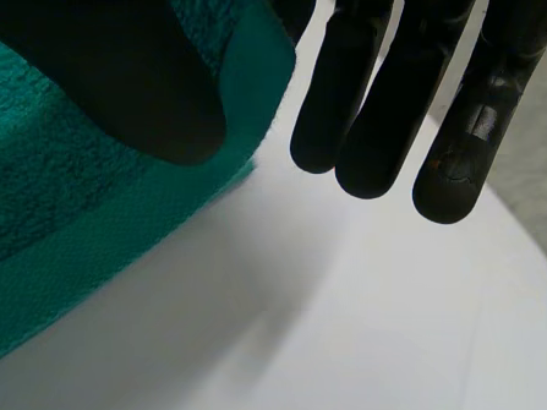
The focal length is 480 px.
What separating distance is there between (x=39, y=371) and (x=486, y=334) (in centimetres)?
30.9

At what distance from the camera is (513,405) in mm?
320

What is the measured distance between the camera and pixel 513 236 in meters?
0.525

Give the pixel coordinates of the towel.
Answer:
[9, 201]

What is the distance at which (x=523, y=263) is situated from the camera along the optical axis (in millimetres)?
496

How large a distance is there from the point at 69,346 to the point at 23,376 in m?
0.016

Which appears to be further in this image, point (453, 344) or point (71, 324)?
point (453, 344)

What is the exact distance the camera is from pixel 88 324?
0.159m

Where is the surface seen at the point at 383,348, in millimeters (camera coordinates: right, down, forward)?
(59, 77, 256)

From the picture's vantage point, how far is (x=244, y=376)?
189mm

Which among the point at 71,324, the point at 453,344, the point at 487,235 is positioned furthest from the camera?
the point at 487,235

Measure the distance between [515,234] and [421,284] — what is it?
0.281m

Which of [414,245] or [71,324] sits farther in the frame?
[414,245]

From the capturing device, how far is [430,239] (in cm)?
37.2

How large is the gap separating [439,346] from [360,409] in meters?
0.099

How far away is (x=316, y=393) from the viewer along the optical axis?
208mm

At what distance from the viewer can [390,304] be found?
11.19 inches

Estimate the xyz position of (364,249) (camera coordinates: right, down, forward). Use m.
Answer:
(0.057, 0.028, 0.300)
